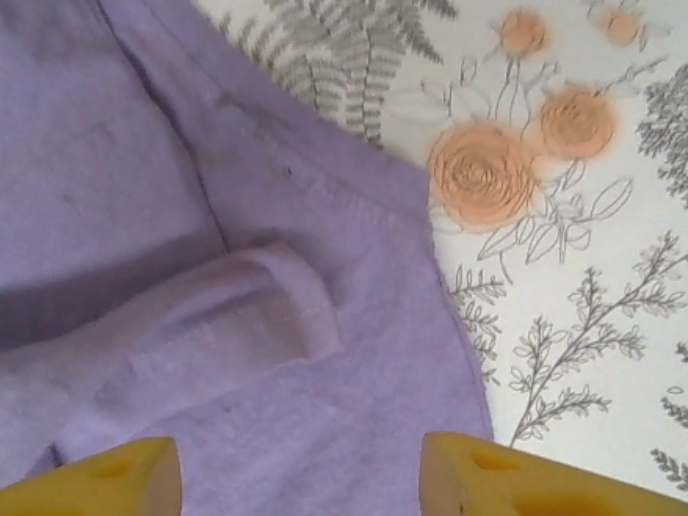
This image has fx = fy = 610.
<question>Pixel (7, 497) is it farther from camera than pixel (436, 44)?
A: Yes B: No</question>
<answer>B</answer>
<question>How much distance separates the camera from pixel (619, 146)?
A: 9.1 inches B: 62.2 inches C: 17.3 inches D: 32.8 inches</question>
<answer>A</answer>
<question>Distance of pixel (344, 80) from camera < 5 inches?
A: No B: Yes</question>
<answer>A</answer>
<question>How far off is pixel (326, 383) from pixel (436, 44)?
A: 2.4 inches B: 5.2 inches</question>
<answer>B</answer>
<question>I'd like the distance from the camera to pixel (527, 118).
A: 9.1 inches B: 4.3 inches</question>
<answer>A</answer>
<question>the depth at pixel (326, 383)?
A: 79.2 inches B: 37.5 inches C: 8.4 inches D: 17.8 inches</question>
<answer>C</answer>
<question>How far does pixel (218, 110) sit from pixel (527, 118)?
A: 4.5 inches B: 8.5 inches</question>
<answer>A</answer>
<question>Pixel (7, 497) and pixel (619, 146): distance?
A: 8.9 inches B: 5.9 inches C: 13.5 inches D: 20.5 inches</question>
<answer>A</answer>
